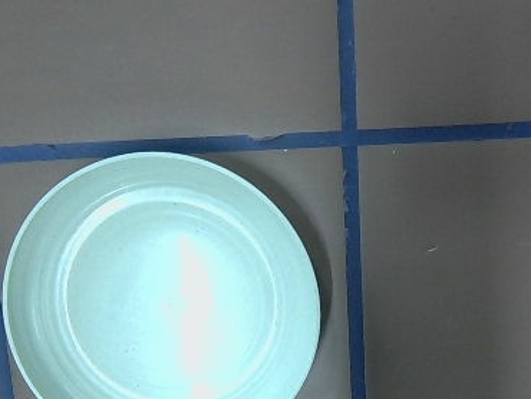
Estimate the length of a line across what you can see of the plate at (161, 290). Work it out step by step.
Real size ≈ 19.9 cm
Opposite edges: (3, 287), (319, 322)
Apparent size = √((319 − 3)² + (322 − 287)²) = 318 px
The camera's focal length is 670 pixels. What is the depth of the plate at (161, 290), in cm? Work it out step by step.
Depth = focal length × real size / apparent size = 670 × 19.9 / 318 = 41.9 cm
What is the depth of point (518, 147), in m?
0.421
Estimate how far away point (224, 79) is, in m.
0.416
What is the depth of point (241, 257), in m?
0.430
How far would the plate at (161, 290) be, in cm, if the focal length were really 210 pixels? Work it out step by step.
Depth = focal length × real size / apparent size = 210 × 19.9 / 318 = 13.1 cm
